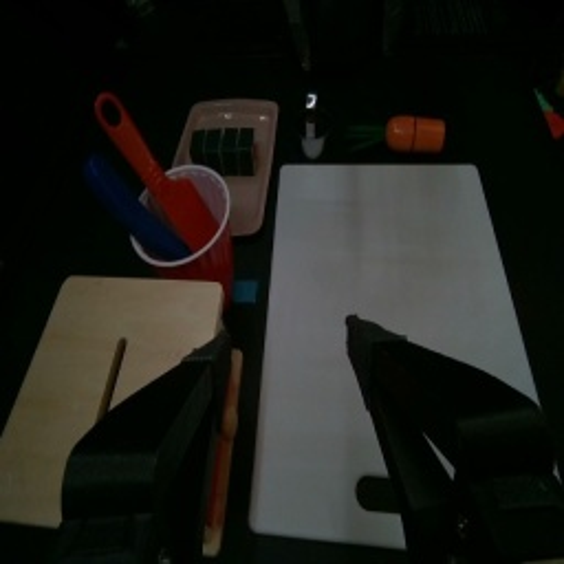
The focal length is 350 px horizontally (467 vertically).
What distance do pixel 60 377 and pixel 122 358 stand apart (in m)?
0.05

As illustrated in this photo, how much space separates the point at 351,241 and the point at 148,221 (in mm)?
240

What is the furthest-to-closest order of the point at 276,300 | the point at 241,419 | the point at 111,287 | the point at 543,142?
the point at 543,142, the point at 276,300, the point at 241,419, the point at 111,287

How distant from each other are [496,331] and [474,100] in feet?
1.02

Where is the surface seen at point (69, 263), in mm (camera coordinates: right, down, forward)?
(-290, -22, 465)

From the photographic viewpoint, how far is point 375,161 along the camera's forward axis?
496mm

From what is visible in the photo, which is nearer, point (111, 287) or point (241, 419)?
point (111, 287)

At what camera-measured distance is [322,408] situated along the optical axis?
35.1 centimetres

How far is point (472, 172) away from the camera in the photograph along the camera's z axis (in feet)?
1.54

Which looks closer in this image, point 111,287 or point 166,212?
point 111,287

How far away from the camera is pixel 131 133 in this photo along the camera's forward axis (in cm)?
32.8

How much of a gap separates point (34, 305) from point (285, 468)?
0.36 meters

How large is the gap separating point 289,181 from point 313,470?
0.29 metres

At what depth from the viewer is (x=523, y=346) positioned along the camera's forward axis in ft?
1.18

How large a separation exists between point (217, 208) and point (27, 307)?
27.8 cm

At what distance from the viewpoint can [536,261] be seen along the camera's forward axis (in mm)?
405

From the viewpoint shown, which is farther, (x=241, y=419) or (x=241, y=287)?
(x=241, y=287)

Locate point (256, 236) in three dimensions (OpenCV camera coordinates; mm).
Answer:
(-35, -47, 458)

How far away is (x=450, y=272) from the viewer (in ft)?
1.33

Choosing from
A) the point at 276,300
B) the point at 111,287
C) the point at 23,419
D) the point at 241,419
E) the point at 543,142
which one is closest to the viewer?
the point at 23,419

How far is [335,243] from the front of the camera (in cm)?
43.9

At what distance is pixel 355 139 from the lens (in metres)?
0.51

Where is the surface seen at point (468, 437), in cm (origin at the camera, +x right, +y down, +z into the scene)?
(3.9, 2.4, 7.2)
